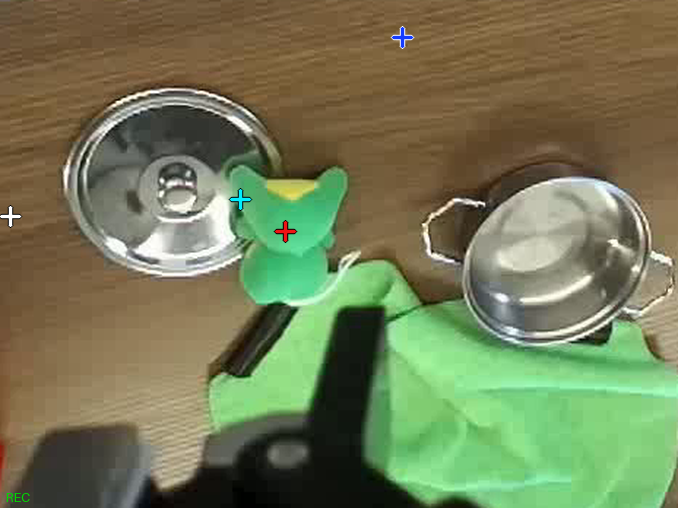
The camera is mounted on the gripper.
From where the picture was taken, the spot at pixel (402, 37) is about 0.494 metres away.
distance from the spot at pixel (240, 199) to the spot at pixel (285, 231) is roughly 0.030 metres
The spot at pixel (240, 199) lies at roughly 0.518 metres from the camera.
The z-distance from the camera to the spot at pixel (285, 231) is 0.504 metres.
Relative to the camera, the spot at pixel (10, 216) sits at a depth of 0.525 metres.
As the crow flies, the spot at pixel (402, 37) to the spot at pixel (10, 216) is 0.199 metres.
